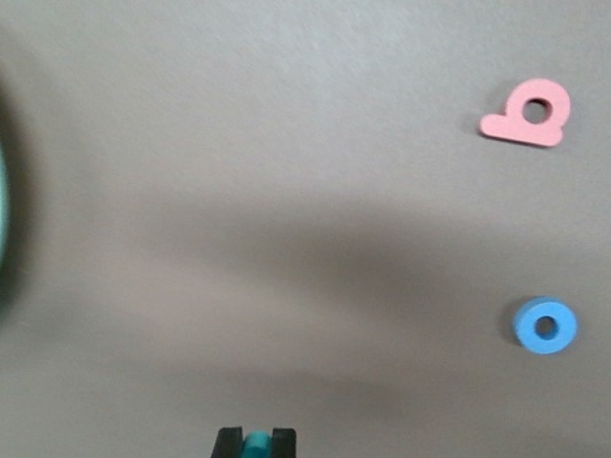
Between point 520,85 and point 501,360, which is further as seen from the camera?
point 501,360

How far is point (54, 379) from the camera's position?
0.258 meters

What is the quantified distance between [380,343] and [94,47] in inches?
7.39

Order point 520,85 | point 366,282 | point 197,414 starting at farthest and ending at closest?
point 197,414 > point 366,282 > point 520,85

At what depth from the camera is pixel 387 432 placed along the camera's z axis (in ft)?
0.811

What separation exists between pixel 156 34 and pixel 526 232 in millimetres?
184

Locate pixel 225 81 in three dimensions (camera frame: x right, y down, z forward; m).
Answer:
(-0.035, -0.064, 0.225)

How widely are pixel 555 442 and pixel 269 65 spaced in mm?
222

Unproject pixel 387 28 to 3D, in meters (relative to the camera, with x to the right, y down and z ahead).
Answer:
(0.033, -0.082, 0.215)

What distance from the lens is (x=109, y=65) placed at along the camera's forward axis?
22.7cm

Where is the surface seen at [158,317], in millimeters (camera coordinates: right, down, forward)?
(-73, 44, 247)

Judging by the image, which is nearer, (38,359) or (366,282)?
(366,282)

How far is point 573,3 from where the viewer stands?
208 millimetres

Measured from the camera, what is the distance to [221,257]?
23.9cm

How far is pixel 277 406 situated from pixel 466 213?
13.1 centimetres

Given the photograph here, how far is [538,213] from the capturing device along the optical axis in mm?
223

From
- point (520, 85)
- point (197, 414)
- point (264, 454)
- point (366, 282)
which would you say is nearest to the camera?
point (264, 454)

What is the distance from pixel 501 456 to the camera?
244 millimetres

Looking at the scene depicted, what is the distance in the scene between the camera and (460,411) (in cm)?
24.2

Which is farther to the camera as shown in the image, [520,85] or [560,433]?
[560,433]

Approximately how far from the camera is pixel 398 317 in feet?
0.775

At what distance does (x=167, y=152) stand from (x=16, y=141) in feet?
0.243

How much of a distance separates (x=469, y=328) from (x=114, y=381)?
181 millimetres
